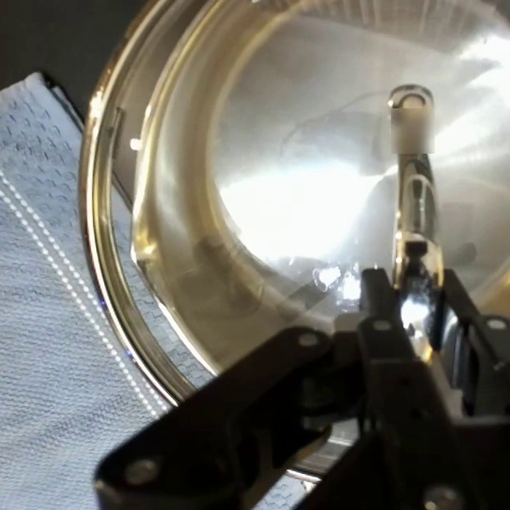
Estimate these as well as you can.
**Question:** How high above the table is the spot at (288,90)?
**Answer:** 0.7 inches.

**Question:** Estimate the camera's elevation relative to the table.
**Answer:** 13.1 inches.

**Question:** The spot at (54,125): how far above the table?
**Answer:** 0.0 inches.

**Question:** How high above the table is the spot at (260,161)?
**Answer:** 0.7 inches.

